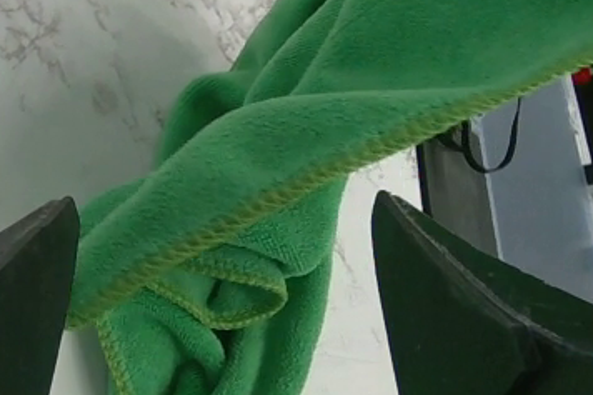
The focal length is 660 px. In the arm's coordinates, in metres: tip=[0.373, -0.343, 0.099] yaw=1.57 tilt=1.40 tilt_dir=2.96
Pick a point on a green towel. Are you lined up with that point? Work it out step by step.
Green towel: pixel (412, 32)
Spot straight below the gripper: (167, 225)
Gap right in the picture ~ 0.041 m
Gap up in the picture ~ 0.052 m
Picture right, in the arm's axes = (cos(yaw), sin(yaw)) = (cos(1.57), sin(1.57)) = (0.001, 1.000)
Picture up, in the arm's axes = (-sin(yaw), cos(yaw)) = (-1.000, 0.001)
Move = gap right * picture right + gap up * picture up = 0.041 * (0.001, 1.000) + 0.052 * (-1.000, 0.001) = (-0.052, 0.041) m
Target = tip + move = (0.373, -0.343) + (-0.052, 0.041) = (0.321, -0.302) m
Length of the move = sqrt((-0.052)**2 + 0.041**2) = 0.066 m
Lined up (within 0.02 m)? 0.066 >= 0.02, so no
